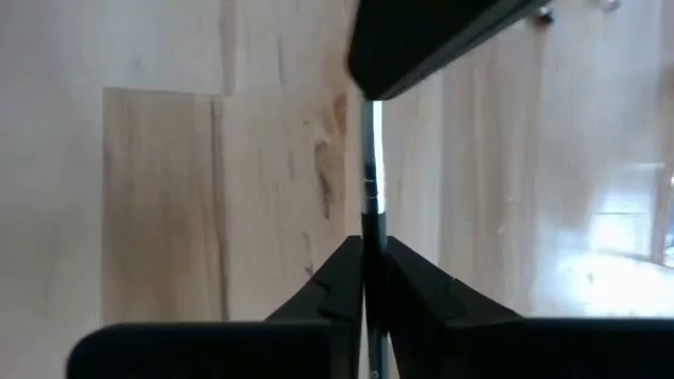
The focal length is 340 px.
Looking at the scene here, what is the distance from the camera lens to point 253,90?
0.430 feet

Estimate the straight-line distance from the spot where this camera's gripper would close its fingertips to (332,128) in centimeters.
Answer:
5.5

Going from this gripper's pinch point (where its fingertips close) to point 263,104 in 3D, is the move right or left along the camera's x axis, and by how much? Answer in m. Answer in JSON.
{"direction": "left", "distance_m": 0.042}

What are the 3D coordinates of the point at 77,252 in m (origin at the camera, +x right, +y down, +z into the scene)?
(-0.092, 0.021, 0.116)

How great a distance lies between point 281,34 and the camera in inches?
5.25

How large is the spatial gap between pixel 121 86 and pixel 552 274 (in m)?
0.205

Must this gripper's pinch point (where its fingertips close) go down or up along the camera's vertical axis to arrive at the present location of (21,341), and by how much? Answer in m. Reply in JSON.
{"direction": "down", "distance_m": 0.032}

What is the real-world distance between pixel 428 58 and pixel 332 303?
1.91 inches

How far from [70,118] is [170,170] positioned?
0.117 ft

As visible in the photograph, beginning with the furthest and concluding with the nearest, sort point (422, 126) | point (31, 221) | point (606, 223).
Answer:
point (606, 223), point (422, 126), point (31, 221)

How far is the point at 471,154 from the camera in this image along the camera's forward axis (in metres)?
0.156

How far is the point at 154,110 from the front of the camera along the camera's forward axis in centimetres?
12.2

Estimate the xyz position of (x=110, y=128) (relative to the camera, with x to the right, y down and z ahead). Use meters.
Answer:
(-0.082, -0.021, 0.118)

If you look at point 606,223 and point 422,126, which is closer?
point 422,126

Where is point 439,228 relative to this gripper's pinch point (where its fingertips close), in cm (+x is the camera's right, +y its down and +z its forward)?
(3.2, -0.1, 4.3)

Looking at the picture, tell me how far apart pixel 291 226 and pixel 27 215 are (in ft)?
0.288

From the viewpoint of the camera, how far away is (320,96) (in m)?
0.138

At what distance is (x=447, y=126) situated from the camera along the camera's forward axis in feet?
0.501

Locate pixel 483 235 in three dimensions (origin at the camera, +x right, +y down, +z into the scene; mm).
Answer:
(65, 21, 159)

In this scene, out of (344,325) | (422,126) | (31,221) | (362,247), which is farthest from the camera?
(422,126)

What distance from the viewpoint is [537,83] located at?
0.165 metres

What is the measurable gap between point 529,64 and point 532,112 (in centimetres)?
2.3

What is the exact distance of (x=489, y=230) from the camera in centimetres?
15.9

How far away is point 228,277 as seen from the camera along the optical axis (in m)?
0.129

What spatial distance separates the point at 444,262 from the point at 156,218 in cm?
12.0
